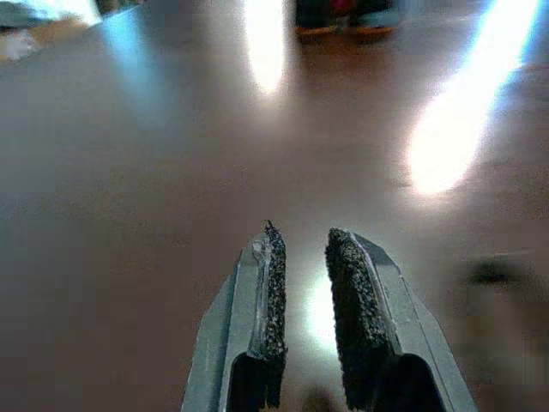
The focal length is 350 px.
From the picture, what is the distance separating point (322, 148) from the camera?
0.227 metres

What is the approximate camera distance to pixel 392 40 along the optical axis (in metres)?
0.388

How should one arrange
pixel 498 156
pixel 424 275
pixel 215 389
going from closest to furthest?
pixel 215 389 < pixel 424 275 < pixel 498 156

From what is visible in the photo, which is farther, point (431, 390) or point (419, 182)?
point (419, 182)

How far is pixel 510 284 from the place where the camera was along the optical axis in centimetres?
13.8

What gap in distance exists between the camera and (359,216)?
0.576 ft

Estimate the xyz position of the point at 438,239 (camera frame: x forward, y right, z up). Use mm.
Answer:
(161, 75, -16)

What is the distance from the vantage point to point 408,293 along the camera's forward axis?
86 millimetres

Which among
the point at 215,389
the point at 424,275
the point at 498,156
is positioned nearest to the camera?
the point at 215,389

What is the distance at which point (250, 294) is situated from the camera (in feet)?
0.252

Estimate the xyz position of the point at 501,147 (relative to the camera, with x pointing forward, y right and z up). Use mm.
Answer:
(215, 140, 35)

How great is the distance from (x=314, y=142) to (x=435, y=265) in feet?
0.380

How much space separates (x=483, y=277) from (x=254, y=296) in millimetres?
111

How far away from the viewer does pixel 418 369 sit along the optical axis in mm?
66

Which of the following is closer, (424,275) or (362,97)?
(424,275)

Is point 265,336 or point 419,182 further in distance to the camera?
point 419,182

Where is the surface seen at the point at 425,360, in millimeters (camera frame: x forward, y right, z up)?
(66, 28, -30)

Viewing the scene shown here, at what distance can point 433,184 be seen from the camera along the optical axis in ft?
0.629

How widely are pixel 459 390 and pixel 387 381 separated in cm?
1.3

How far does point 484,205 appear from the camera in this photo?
0.176 meters

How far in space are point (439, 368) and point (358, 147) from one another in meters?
0.175

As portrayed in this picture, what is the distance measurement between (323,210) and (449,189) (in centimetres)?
7.0

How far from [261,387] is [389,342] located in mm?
28
